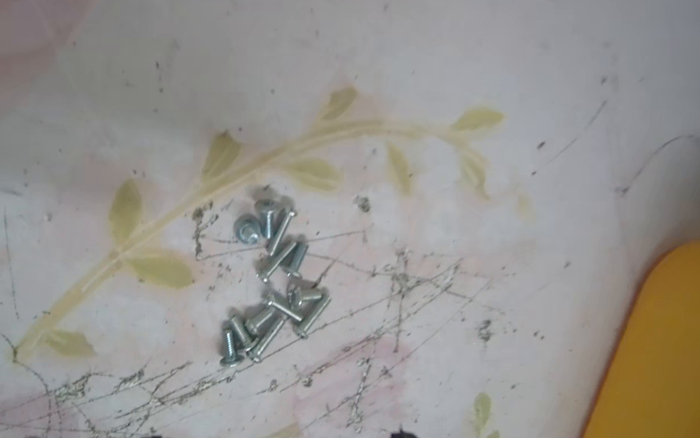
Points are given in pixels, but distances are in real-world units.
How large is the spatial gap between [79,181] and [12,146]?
0.083ft

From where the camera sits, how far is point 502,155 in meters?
0.220

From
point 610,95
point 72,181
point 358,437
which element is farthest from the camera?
point 610,95

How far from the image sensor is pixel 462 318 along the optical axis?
231 mm

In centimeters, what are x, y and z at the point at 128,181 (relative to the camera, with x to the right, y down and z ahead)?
(-9.1, -1.5, 14.3)

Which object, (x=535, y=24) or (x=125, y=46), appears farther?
(x=535, y=24)

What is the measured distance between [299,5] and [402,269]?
0.413 ft

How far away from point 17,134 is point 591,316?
0.325 metres

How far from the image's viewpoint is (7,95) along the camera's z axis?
0.394ft

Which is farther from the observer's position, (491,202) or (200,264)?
(491,202)

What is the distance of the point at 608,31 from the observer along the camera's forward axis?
0.233 m

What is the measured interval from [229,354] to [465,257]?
13.5cm

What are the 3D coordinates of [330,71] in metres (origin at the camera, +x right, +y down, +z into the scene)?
(-0.010, -0.060, 0.172)

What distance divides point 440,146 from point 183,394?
16.9 centimetres

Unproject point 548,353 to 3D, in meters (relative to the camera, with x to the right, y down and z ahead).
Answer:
(0.122, 0.081, 0.266)

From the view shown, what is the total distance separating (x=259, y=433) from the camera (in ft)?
0.623

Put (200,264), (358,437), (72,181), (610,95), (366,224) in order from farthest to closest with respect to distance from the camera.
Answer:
(610,95)
(358,437)
(366,224)
(200,264)
(72,181)

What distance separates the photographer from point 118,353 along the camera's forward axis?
0.152 m

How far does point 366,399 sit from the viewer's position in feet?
0.704

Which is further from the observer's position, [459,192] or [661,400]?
[661,400]

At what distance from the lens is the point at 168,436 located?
0.168 m

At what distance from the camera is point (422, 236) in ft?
0.686

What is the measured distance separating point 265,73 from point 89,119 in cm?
7.2
